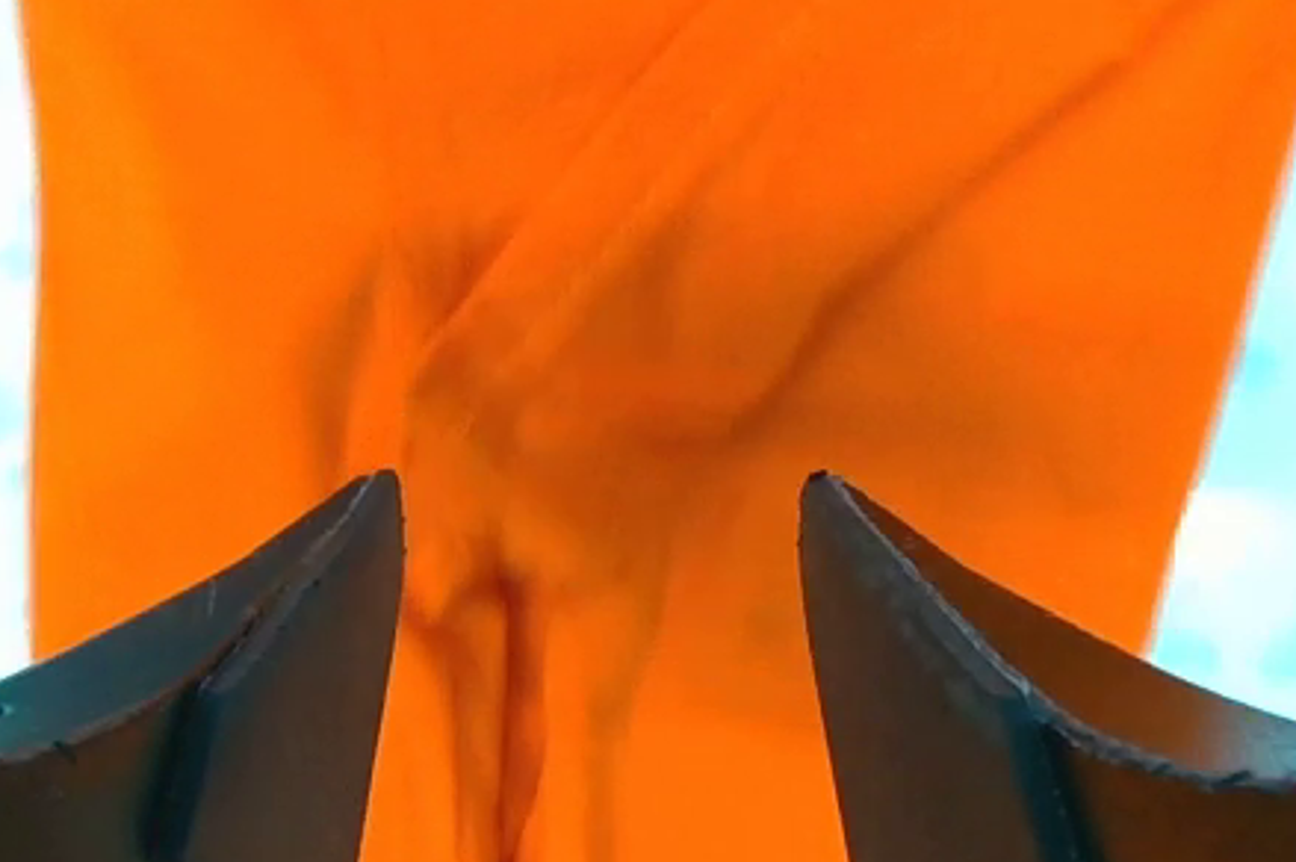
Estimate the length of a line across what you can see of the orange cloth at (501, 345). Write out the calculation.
Physical size ≈ 19.8 cm
Edge pixels: (39, 345), (1229, 345)
Apparent size = 1229 - 39 = 1190 px
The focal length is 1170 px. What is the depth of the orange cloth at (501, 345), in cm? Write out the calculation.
Distance from the camera = focal length × physical size / apparent size = 1170 × 19.8 / 1190 = 19.5 cm
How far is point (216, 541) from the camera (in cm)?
20.2
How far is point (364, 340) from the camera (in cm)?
19.4
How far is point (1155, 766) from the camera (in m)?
0.062
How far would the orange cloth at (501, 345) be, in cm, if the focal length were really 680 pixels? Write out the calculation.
Distance from the camera = focal length × physical size / apparent size = 680 × 19.8 / 1190 = 11.3 cm
